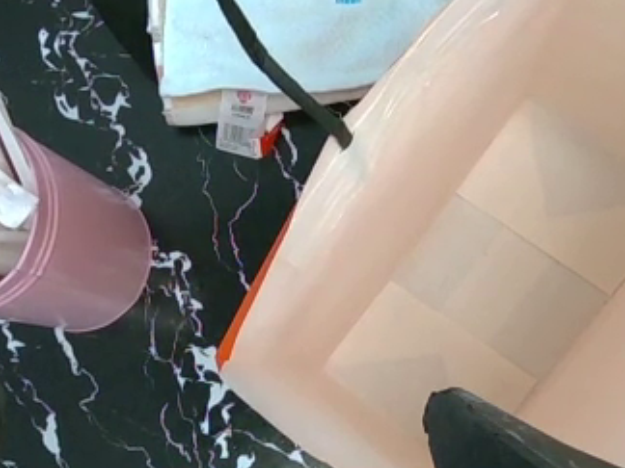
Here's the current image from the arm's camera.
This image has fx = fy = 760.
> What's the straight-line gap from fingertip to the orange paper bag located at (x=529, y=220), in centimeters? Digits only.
36.2
